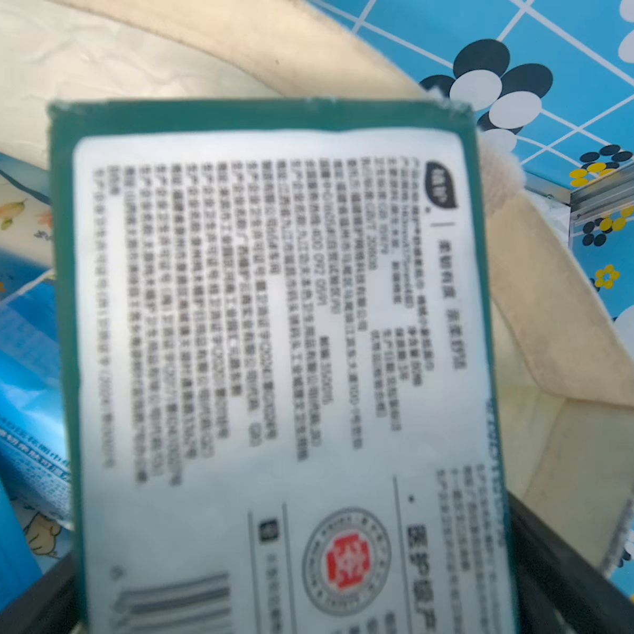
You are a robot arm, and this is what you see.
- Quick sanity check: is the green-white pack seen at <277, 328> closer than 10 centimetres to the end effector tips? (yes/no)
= Yes.
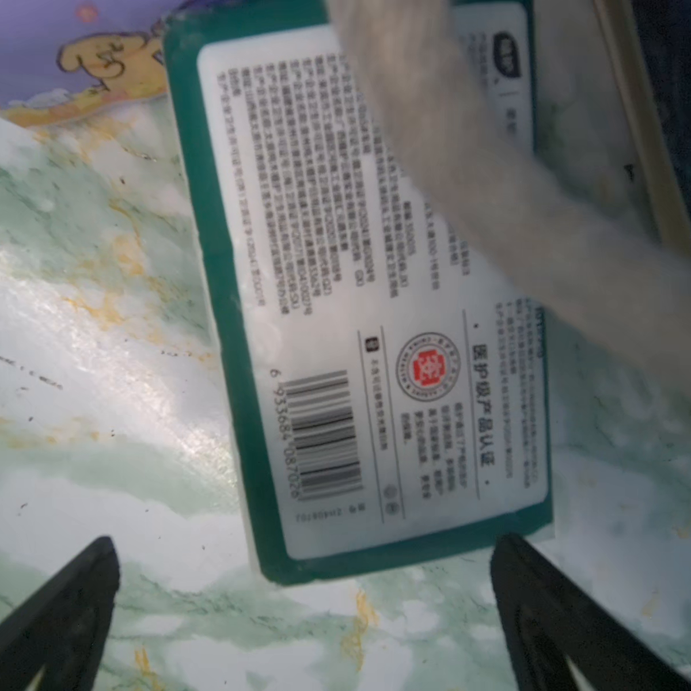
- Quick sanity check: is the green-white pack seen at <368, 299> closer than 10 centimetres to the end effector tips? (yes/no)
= Yes.
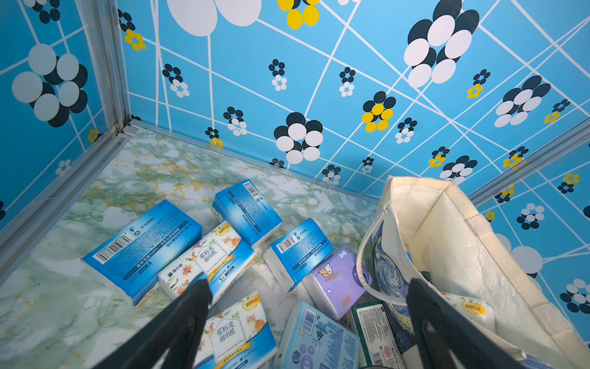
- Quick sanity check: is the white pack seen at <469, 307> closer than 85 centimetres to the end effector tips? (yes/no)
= Yes.
